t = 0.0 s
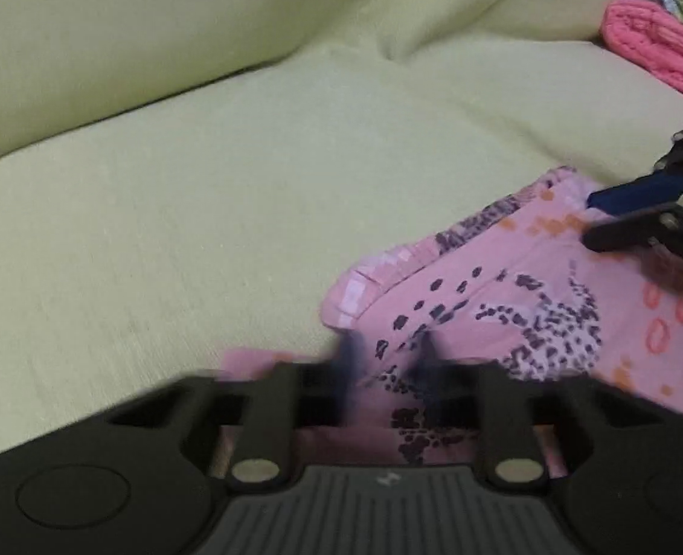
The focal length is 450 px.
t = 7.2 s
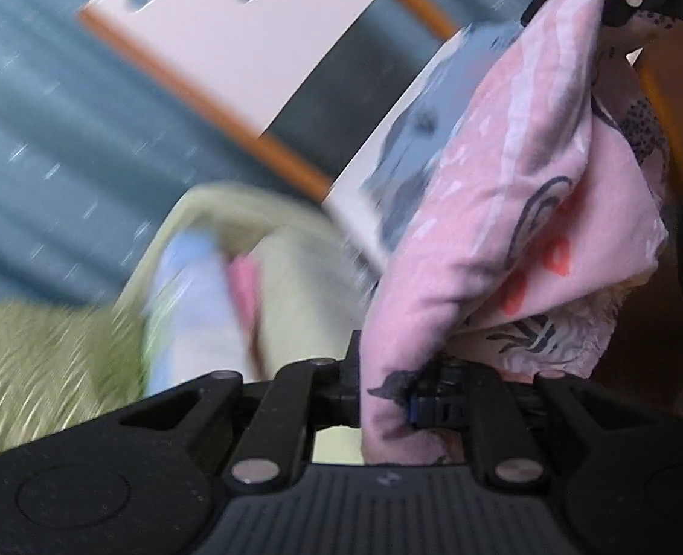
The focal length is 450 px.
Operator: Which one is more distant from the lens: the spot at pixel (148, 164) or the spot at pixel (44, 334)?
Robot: the spot at pixel (148, 164)
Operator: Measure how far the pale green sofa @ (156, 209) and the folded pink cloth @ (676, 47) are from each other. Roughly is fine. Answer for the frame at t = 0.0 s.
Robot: 0.69 metres
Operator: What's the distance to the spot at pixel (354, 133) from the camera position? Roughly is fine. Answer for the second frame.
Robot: 0.97 metres
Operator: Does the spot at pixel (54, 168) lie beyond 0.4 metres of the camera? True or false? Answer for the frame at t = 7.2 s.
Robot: true
